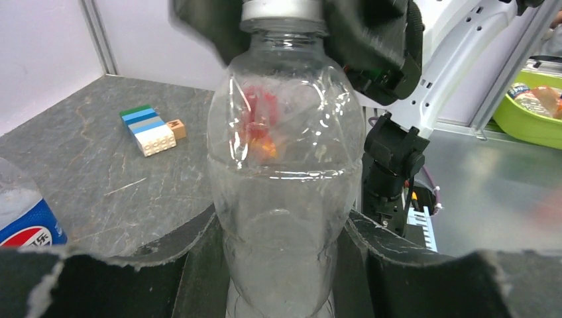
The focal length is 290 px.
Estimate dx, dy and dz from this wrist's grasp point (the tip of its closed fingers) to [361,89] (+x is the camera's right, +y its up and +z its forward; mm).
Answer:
(75, 86, 124)

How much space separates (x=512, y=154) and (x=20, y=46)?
1.104 meters

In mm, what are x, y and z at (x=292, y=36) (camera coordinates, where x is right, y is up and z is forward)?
(2, 39, 90)

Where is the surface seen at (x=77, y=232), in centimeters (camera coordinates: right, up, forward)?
(-30.7, -10.7, 42.0)

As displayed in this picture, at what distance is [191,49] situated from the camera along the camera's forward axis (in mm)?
747

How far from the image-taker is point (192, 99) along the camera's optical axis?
734 mm

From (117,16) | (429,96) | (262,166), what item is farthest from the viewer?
(117,16)

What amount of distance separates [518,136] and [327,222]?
0.801m

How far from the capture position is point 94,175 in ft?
1.666

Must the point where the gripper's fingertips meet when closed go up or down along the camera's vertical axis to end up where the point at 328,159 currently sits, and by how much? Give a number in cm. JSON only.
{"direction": "up", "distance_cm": 1.9}

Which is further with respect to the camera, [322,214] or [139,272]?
[322,214]

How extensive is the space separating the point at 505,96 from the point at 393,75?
0.608m

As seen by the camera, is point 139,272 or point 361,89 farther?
point 361,89

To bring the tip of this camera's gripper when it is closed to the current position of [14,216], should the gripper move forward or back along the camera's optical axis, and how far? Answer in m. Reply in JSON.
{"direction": "forward", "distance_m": 0.119}

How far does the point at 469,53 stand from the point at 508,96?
0.433m

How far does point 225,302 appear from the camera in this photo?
11.0 cm

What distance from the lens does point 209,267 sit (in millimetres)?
86

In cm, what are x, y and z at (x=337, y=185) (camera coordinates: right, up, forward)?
(1.6, -0.8, 8.6)

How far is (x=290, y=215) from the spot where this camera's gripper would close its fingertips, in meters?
0.064

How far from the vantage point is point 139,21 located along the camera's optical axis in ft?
2.403

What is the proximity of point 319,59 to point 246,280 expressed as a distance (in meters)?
0.076

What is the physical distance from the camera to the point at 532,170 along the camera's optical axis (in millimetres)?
608

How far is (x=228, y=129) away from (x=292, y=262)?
0.151 ft

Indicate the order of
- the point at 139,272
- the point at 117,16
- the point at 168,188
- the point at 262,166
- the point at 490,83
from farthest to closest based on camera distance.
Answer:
the point at 117,16 > the point at 490,83 > the point at 168,188 > the point at 262,166 > the point at 139,272

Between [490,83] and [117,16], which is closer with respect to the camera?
[490,83]

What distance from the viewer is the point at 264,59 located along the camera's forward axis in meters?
0.088

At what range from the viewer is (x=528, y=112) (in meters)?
0.626
